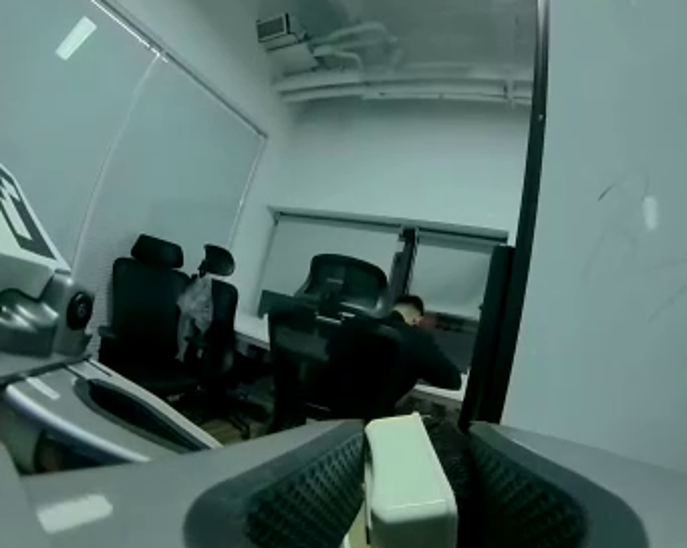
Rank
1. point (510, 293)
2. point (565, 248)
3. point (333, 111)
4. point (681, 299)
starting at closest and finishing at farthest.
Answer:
point (681, 299) < point (565, 248) < point (510, 293) < point (333, 111)

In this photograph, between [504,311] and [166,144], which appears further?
[166,144]

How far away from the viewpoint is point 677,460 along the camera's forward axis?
0.055m

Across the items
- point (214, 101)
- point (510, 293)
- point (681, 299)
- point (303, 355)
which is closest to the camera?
point (681, 299)

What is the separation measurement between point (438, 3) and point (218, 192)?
2193 millimetres

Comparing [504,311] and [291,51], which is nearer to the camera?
[504,311]

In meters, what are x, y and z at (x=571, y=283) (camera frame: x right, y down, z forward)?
(0.130, 0.005, 0.143)

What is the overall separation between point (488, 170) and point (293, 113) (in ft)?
6.346

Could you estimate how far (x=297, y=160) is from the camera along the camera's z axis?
108.08 inches

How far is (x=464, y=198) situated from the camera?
2009 millimetres

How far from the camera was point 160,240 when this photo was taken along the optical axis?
193.0 centimetres

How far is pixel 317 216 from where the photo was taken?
2.679 meters

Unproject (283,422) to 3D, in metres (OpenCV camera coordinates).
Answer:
(-0.246, 0.555, 1.107)

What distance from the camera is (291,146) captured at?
2.810 meters

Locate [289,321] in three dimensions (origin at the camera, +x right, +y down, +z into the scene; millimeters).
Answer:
(-192, 164, 1076)

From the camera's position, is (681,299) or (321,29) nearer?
(681,299)

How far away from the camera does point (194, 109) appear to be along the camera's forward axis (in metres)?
2.048

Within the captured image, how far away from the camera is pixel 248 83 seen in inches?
92.20

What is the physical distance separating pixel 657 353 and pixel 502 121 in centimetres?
245.1

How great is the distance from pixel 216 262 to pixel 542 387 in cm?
203.2

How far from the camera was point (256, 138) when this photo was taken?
2.589m

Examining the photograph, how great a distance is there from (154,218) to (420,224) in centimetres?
186.5

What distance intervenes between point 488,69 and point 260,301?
256.2 cm
